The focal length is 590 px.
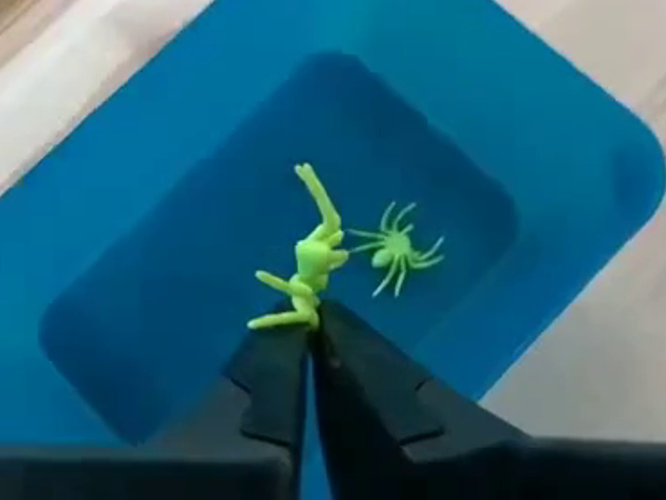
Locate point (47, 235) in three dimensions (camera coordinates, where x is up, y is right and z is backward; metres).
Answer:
(0.004, -0.091, -0.177)

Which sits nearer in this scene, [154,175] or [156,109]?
[156,109]

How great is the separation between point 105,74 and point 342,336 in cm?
18.5

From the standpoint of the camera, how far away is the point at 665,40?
0.244 meters

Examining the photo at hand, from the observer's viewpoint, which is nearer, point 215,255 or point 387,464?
point 387,464

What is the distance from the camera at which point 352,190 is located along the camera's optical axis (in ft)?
0.736

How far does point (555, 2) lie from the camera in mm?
243

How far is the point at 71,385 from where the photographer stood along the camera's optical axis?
0.673ft

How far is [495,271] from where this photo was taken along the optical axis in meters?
0.223

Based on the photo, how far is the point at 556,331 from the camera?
22.4 centimetres

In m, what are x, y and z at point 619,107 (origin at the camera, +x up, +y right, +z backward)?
(0.038, 0.075, -0.164)

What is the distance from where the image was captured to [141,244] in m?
0.215

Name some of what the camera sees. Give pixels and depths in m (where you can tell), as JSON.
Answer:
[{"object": "tiny yellow-green plastic spider", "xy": [305, 260]}, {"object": "teal rectangular plastic tray", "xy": [526, 134], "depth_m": 0.196}]

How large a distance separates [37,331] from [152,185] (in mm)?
70

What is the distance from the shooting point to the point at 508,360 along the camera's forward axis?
0.158 metres

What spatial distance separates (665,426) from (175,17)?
9.41 inches

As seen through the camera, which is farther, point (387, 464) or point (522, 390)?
point (522, 390)

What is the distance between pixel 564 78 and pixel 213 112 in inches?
4.46
